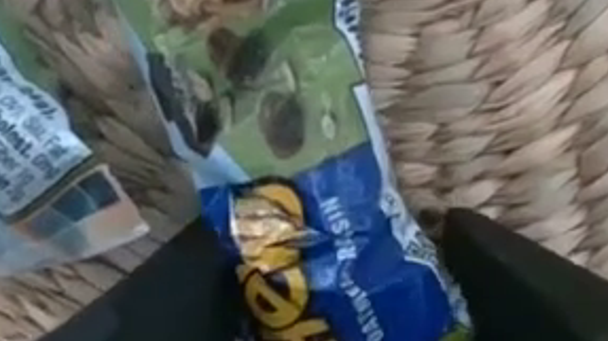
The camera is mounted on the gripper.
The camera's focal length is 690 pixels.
In camera coordinates, pixel x=261, y=263 has a depth of 87 mm.
In camera coordinates, the green-and-blue bar at x=251, y=32 has a depth of 87 mm.
In camera coordinates, pixel x=109, y=164 has a depth of 111 mm.
In camera coordinates, pixel x=155, y=113 has a depth of 110 mm.
In camera coordinates, pixel x=371, y=26 has a depth of 106 mm.
